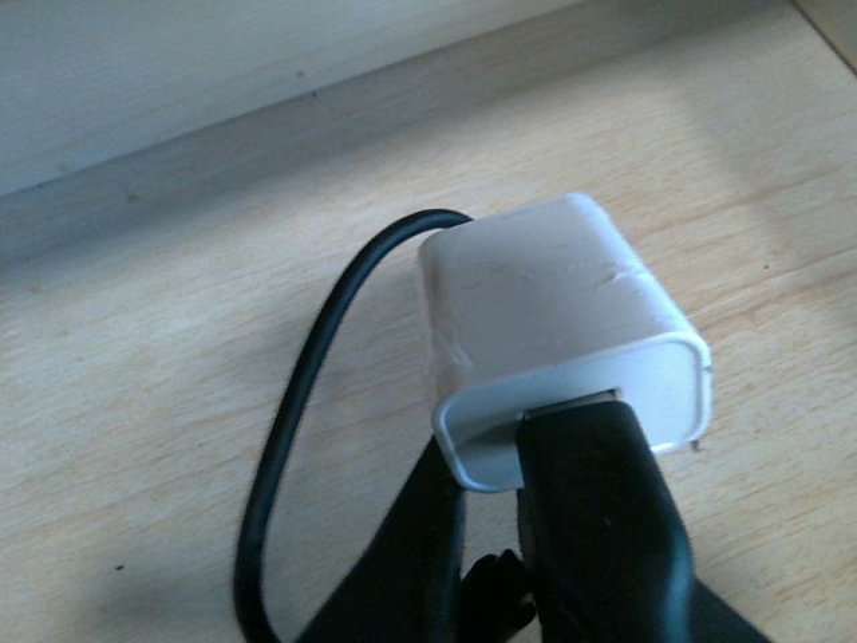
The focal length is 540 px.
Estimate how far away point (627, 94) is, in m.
0.219
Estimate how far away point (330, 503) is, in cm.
16.1
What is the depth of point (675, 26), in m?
0.231
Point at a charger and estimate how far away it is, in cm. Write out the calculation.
Location: (549, 308)
Opposite edges: (433, 366), (679, 309)
Span in the image = sqrt((679 - 433)^2 + (366 - 309)^2) = 253 px
Actual span: about 3.6 cm
Distance from the camera = focal length * actual span / span in the image = 540 * 3.6 / 253 = 7.7 cm
